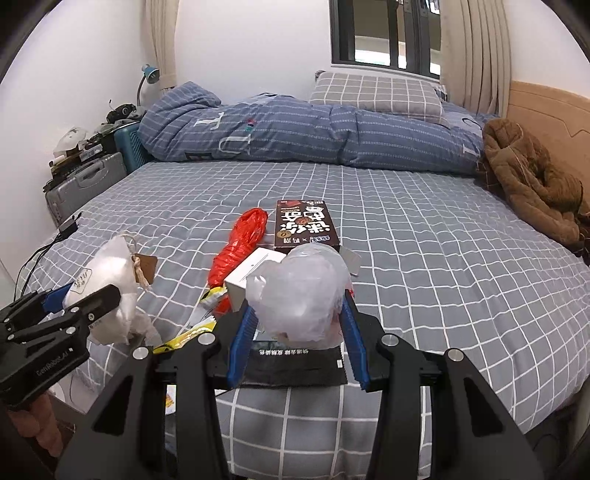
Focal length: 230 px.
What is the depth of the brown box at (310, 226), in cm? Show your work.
Real span ≈ 9.0 cm
Edges: (275, 226), (334, 226)
Apparent span = 334 - 275 = 59 px
Depth = focal length · real span / apparent span = 230 · 9.0 / 59 = 35.1 cm
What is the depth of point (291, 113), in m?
0.741
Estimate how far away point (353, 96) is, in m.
0.831
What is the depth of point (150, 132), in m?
0.845
